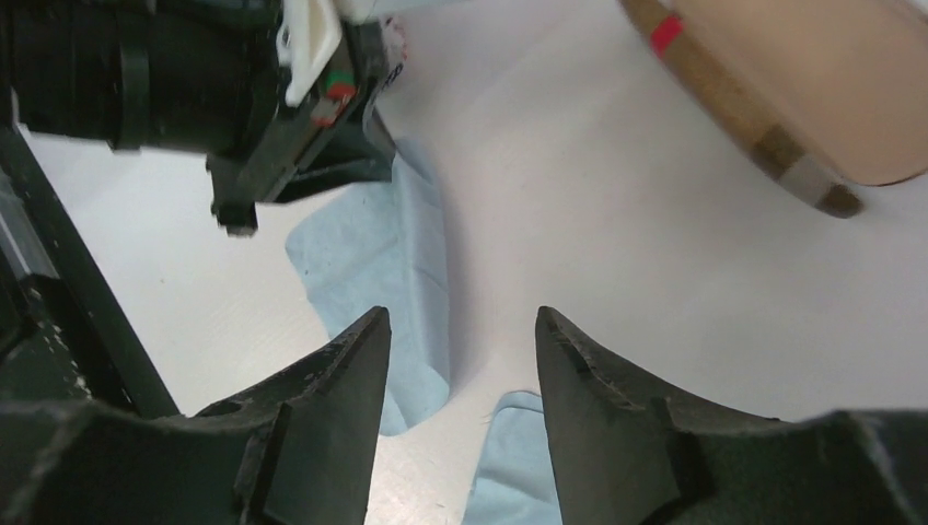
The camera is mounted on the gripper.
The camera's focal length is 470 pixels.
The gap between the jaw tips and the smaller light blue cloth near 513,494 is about 4.6 inches.
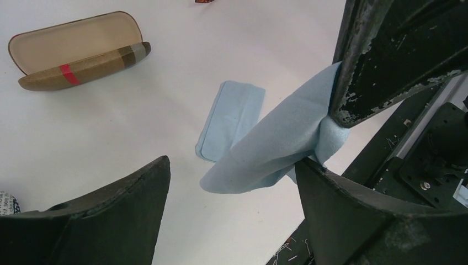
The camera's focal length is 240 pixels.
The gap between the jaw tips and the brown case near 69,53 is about 11.4 inches.
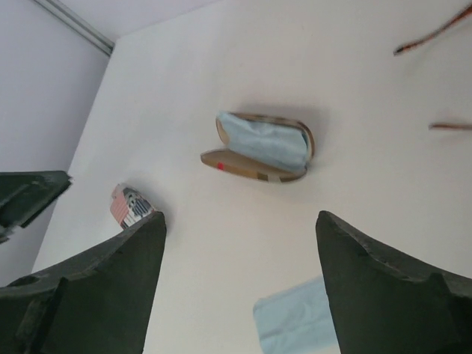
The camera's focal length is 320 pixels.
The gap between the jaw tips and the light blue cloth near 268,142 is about 11.4 inches.
